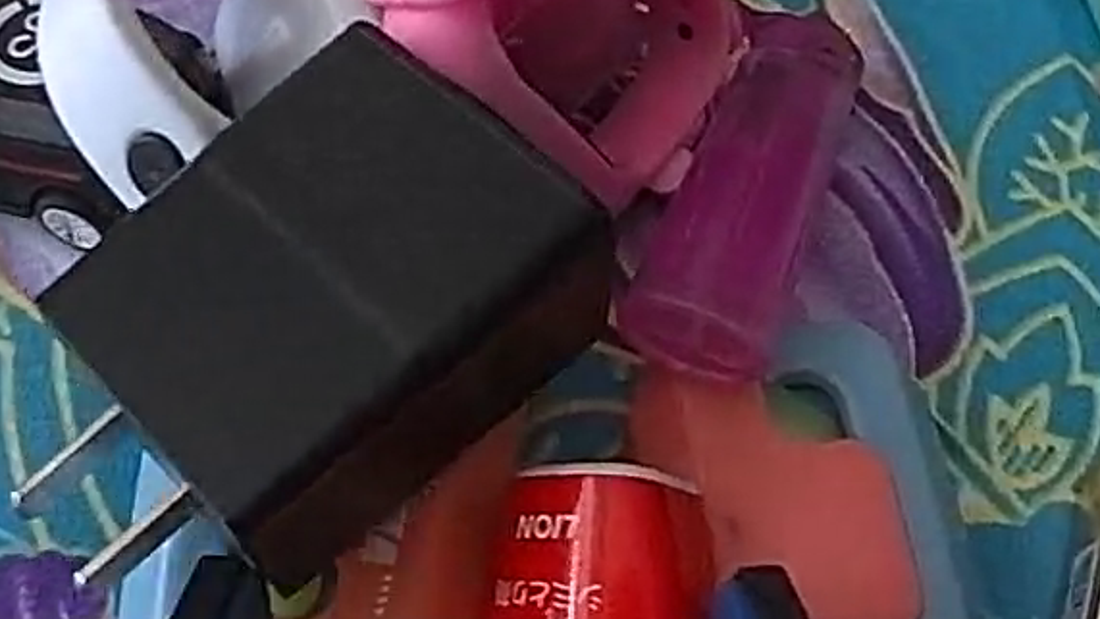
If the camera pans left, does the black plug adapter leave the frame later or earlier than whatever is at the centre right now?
Later
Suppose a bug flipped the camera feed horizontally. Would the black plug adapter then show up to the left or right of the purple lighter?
Right
